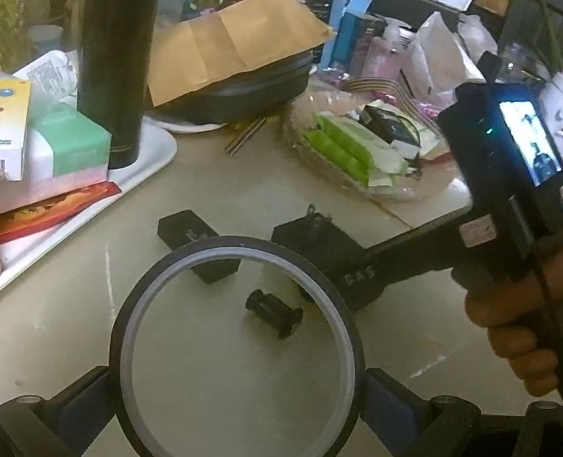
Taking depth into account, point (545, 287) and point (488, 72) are 97.7 cm apart.
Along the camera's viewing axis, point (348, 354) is 13.5 cm out.
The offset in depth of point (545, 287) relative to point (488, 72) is -79.4 cm.
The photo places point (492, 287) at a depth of 23.5 cm.
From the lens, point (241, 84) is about 46.8 cm away.
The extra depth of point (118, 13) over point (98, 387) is 21.2 cm.
